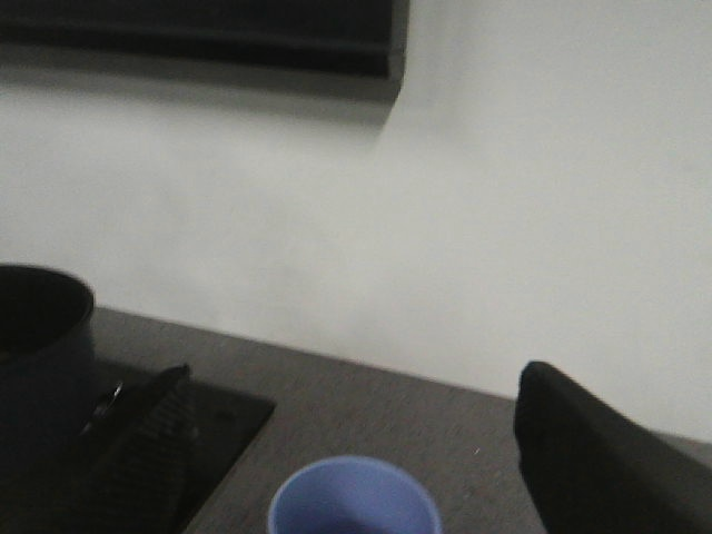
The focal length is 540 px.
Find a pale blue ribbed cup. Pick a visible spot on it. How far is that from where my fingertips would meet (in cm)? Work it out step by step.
Where the fingertips would meet: at (363, 403), depth ~ 11.7 cm
Pale blue ribbed cup: at (342, 494), depth ~ 31.4 cm
Ahead = object depth - fingertip depth = 31.4 - 11.7 = 19.7 cm
Right of the fingertips ~ -1.1 cm
Down from the fingertips ~ 10.5 cm
Distance = sqrt(ahead**2 + right**2 + down**2) = sqrt(19.7**2 + (-1.1)**2 + 10.5**2) = 22.4 cm
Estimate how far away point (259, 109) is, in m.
0.523
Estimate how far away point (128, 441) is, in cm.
8.3
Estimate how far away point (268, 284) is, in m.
0.589
